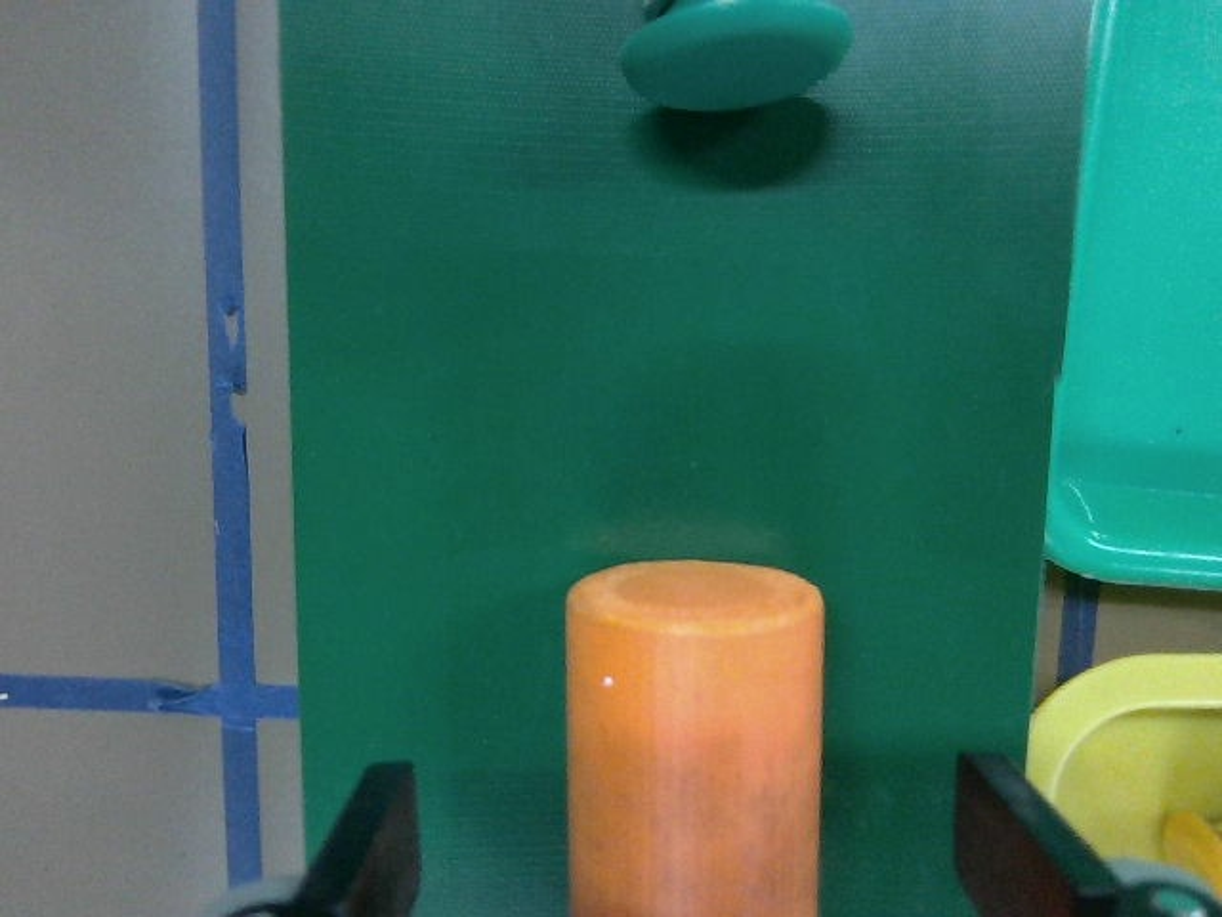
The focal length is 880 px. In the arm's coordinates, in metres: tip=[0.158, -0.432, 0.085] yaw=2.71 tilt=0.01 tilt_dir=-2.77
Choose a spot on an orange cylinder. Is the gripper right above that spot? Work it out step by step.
Orange cylinder: at (697, 726)
Where the gripper would land: (682, 784)
Offset right in the picture: about 0.002 m
Offset up in the picture: about 0.017 m
Picture right, in the arm's axes = (cos(yaw), sin(yaw)) = (cos(2.71), sin(2.71)) = (-0.908, 0.418)
Picture up, in the arm's axes = (-sin(yaw), cos(yaw)) = (-0.418, -0.908)
Move = offset right * picture right + offset up * picture up = 0.002 * (-0.908, 0.418) + 0.017 * (-0.418, -0.908) = (-0.009, -0.015) m
Goal = tip + move = (0.158, -0.432) + (-0.009, -0.015) = (0.149, -0.447) m
Distance to move = sqrt((-0.009)^2 + (-0.015)^2) = 0.017 m
Lined up (within 0.02 m)? 0.017 < 0.02, so yes
